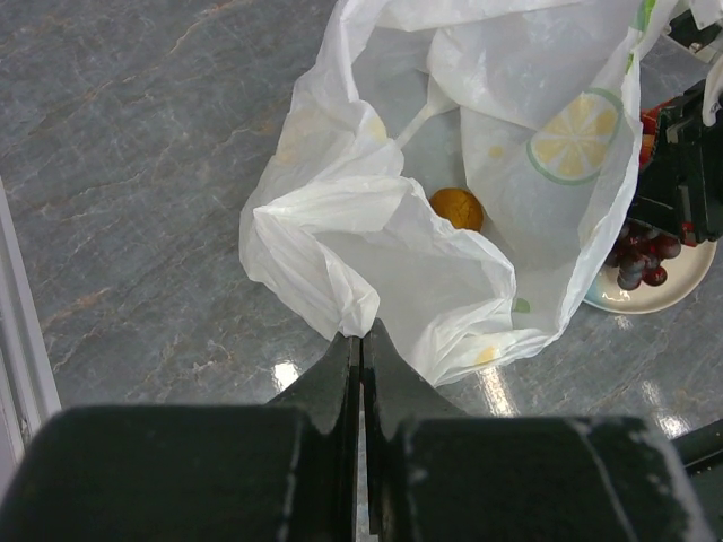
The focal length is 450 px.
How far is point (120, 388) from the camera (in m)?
0.406
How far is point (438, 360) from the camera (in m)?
0.170
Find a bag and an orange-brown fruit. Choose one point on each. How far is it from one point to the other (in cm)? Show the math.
Bag: at (441, 123), depth ≈ 44.6 cm
Orange-brown fruit: at (458, 206), depth ≈ 40.0 cm
Difference across the image ≈ 9.1 cm
Depth difference = 44.6 - 40.0 = 4.6 cm
Straight-line distance = √(difference across the image² + depth difference²) = √(9.1² + 4.6²) = 10.2 cm
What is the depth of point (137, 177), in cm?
43.8
